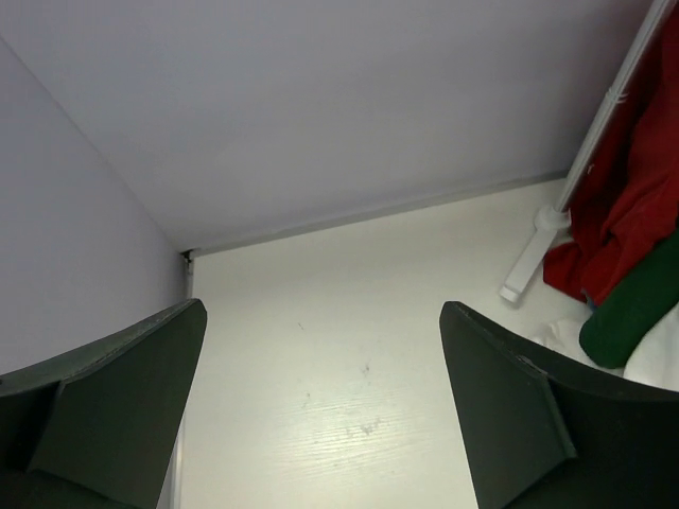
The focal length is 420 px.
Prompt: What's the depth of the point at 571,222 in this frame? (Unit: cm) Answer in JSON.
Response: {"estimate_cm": 67.5}

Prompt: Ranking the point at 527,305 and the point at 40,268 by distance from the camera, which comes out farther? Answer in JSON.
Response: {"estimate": "point at 527,305"}

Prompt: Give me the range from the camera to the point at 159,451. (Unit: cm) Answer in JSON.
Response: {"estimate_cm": 11.4}

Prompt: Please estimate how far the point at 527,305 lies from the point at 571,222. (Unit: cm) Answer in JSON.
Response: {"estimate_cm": 16.4}

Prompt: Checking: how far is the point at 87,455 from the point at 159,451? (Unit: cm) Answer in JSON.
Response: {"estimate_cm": 3.6}

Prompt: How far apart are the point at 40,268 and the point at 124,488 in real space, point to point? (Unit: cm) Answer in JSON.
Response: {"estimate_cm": 45.9}

